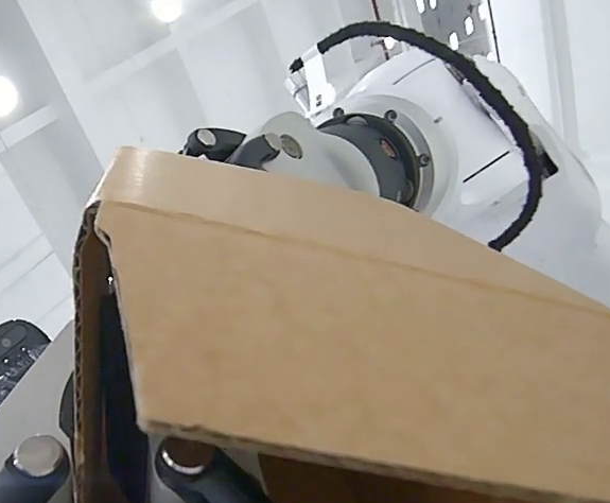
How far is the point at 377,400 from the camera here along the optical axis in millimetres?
76

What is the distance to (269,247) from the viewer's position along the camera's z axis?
0.10m

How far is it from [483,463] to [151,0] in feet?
17.48

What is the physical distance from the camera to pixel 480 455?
0.242ft

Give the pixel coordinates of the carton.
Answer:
(441, 380)

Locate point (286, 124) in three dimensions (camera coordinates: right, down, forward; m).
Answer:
(-0.009, -0.050, 0.220)

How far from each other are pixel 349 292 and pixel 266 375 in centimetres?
3.0

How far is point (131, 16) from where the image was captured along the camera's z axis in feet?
14.80

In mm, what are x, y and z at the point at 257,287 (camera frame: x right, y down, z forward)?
(-9, 6, 92)

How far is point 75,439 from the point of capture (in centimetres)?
8.9

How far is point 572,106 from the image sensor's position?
6.47 metres

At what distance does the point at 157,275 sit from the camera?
8.5cm

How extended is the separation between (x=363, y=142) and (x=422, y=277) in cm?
14.6

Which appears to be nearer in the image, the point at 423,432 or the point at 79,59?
the point at 423,432

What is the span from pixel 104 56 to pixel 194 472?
4777 mm

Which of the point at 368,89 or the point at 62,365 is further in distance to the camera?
the point at 368,89

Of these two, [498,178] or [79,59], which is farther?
[79,59]

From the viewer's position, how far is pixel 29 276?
3198mm
